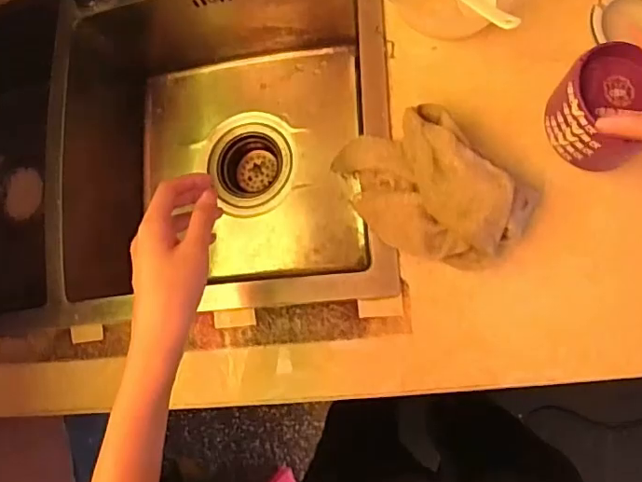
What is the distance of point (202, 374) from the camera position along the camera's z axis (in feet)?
1.727

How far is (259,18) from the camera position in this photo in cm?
65.7

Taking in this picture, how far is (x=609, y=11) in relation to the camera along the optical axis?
482mm

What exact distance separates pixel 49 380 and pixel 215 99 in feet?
1.354

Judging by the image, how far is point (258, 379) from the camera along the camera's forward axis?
515 mm

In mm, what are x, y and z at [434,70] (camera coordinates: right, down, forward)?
(100, -163, 519)

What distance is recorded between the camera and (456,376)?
0.493 meters

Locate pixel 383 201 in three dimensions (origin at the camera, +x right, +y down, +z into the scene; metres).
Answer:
(0.053, -0.034, 0.491)

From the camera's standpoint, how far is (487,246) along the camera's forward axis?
1.499 feet

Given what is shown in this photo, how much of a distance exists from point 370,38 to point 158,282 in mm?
317

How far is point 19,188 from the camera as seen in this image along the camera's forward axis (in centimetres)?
79.0

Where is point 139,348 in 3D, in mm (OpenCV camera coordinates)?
(-114, 62, 341)

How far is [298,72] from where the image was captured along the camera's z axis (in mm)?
743

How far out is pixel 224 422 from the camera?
138.5 cm
